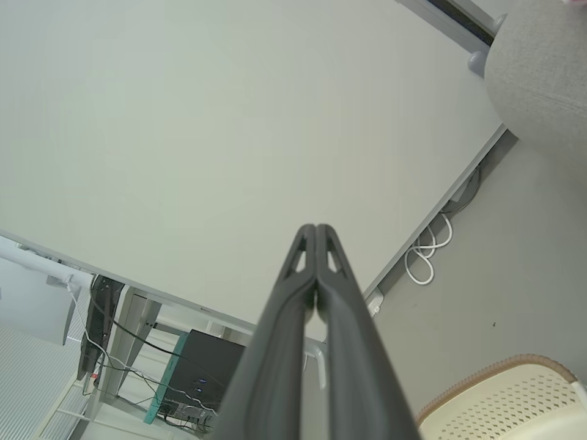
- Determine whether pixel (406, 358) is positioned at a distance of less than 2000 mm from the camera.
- Yes
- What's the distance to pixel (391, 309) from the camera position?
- 896 mm
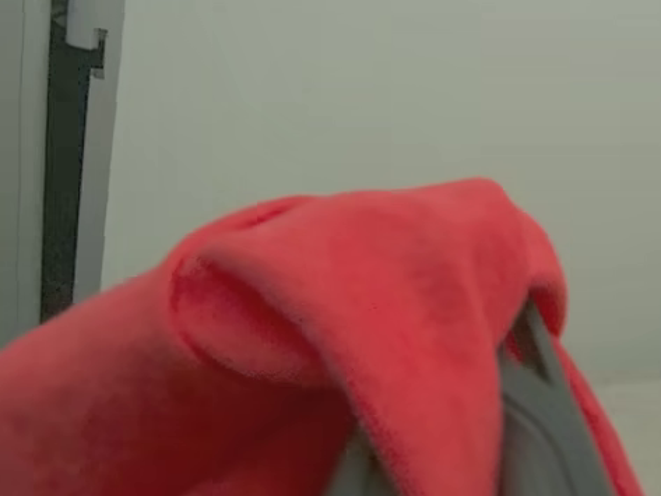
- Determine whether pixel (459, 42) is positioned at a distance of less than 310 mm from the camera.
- No
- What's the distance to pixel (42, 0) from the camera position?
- 484 mm
